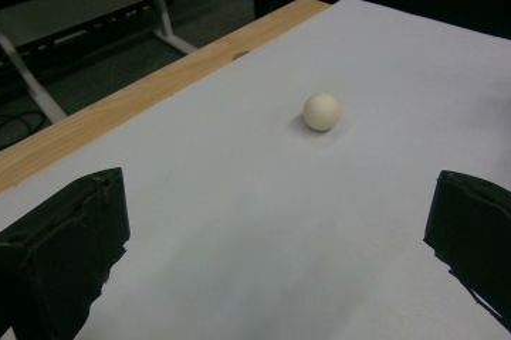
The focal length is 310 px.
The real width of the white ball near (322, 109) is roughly 39 mm.
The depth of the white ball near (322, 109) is 315 mm.
